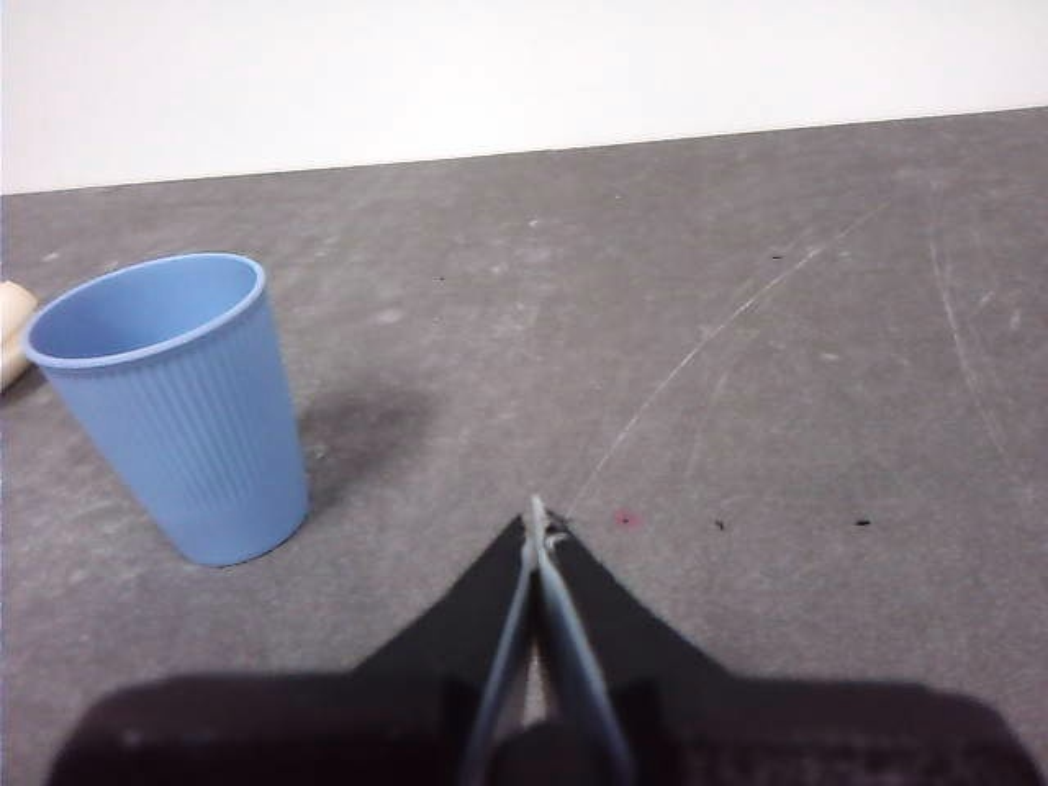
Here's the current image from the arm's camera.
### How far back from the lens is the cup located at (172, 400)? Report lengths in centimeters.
The depth is 24.7 centimeters.

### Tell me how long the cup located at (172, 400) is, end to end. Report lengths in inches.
About 4.8 inches, I think.

